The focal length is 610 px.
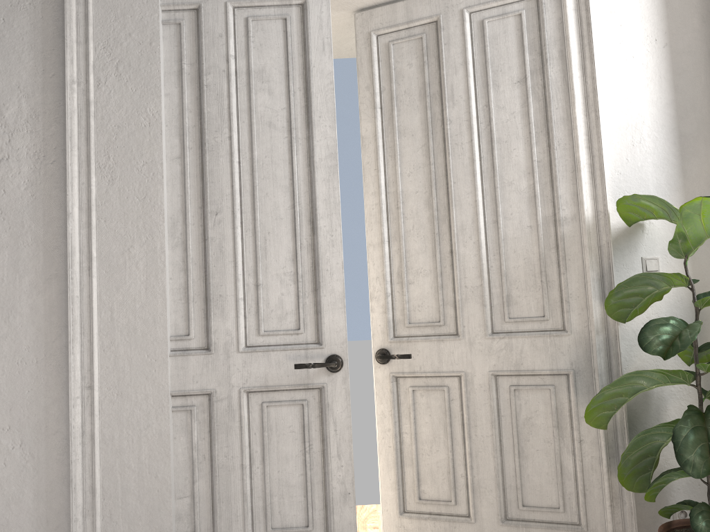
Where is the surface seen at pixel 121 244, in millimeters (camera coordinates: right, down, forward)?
(-1038, -121, 2735)

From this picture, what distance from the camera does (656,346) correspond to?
85.9 inches

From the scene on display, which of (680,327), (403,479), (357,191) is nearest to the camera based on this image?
(680,327)

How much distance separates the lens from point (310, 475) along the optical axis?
2691 millimetres

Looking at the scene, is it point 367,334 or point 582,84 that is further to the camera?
point 367,334

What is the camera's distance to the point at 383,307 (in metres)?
3.10

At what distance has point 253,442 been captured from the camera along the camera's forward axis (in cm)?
270

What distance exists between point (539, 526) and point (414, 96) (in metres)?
2.13

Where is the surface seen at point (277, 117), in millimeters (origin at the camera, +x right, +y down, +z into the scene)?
(-356, -709, 2830)

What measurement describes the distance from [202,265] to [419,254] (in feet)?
3.45

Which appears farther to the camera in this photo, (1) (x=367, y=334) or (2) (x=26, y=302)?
(1) (x=367, y=334)

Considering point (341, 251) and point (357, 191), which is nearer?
point (341, 251)

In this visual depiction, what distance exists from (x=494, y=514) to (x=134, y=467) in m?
1.63

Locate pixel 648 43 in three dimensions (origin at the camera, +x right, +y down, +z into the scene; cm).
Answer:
(135, -105, 282)

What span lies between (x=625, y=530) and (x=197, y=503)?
1.84m

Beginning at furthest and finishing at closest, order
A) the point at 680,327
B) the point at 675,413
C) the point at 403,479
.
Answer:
1. the point at 403,479
2. the point at 675,413
3. the point at 680,327

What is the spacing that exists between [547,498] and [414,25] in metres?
2.38

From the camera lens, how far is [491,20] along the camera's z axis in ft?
9.82

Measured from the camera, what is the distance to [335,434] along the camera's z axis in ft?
8.81

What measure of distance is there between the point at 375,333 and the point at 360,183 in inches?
1585

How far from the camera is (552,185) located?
2838 millimetres

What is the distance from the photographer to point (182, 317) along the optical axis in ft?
9.01

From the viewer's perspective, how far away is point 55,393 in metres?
2.68
